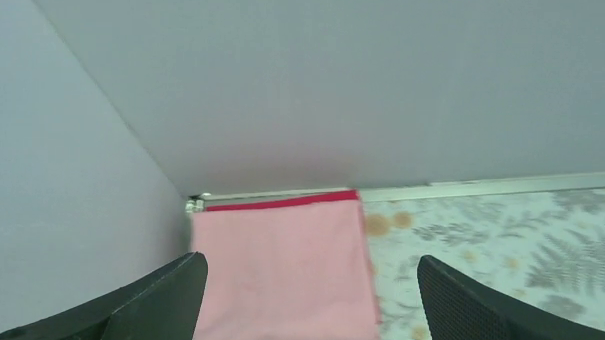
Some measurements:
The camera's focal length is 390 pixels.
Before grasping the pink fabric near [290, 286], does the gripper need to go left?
yes
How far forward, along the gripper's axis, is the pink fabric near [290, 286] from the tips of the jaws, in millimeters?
175 mm
